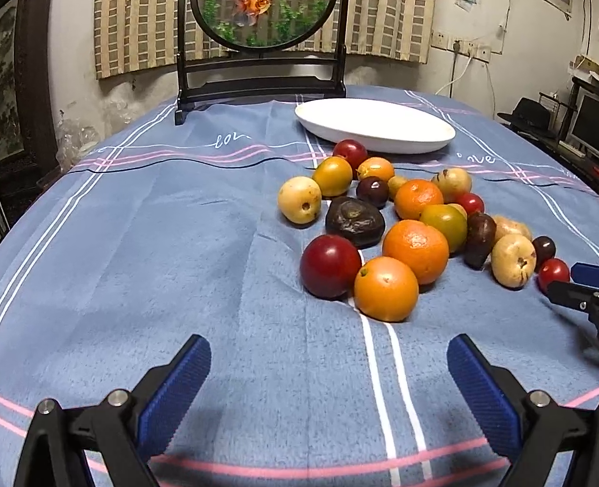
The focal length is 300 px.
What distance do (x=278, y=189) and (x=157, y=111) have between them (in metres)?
0.459

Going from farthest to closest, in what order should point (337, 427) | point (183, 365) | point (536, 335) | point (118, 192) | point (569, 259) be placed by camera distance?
point (118, 192)
point (569, 259)
point (536, 335)
point (337, 427)
point (183, 365)

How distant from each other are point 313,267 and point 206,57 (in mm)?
1139

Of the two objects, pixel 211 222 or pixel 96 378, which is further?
pixel 211 222

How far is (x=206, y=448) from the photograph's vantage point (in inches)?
4.00

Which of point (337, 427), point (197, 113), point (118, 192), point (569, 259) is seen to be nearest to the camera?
point (337, 427)

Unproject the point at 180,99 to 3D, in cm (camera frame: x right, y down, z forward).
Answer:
(-24.8, -29.3, 51.8)

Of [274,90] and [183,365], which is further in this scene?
[274,90]

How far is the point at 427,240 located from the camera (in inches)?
6.89

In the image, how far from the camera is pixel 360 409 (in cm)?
11.8

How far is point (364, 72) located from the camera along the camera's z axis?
1121 mm

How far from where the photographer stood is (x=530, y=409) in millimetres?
51

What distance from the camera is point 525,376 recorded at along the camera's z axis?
11.3cm

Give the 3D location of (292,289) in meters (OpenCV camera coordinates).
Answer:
(-0.005, 0.029, 0.186)

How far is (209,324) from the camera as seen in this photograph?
16.6 cm

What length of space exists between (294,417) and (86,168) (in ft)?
1.386

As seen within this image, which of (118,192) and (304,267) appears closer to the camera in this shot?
(304,267)

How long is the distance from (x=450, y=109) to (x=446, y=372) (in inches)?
26.98

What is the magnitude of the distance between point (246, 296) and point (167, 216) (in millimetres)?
128

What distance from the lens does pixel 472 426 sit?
9.9 cm

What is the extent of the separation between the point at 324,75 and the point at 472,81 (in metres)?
0.736

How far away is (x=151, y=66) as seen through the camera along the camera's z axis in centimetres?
98.1

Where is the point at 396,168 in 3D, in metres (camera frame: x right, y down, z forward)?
(0.118, -0.093, 0.344)
